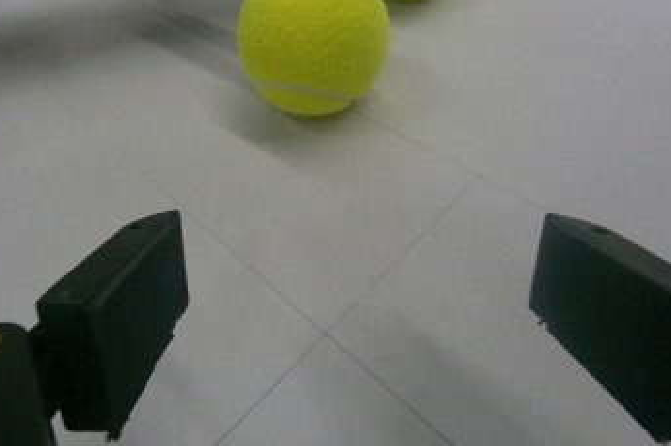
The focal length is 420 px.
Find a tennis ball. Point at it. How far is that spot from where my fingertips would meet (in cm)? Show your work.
Where the fingertips would meet: at (352, 237), depth ≈ 11.2 cm
Tennis ball: at (313, 24), depth ≈ 15.9 cm
Forward = object depth - fingertip depth = 15.9 - 11.2 = 4.7 cm
Right of the fingertips ≈ -1.1 cm
Down from the fingertips ≈ -7.8 cm
Straight-line distance = √(forward² + right² + down²) = √(4.7² + (-1.1)² + (-7.8)²) = 9.2 cm
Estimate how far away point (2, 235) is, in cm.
16.9
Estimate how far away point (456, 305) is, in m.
0.139
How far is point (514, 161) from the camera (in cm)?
17.9
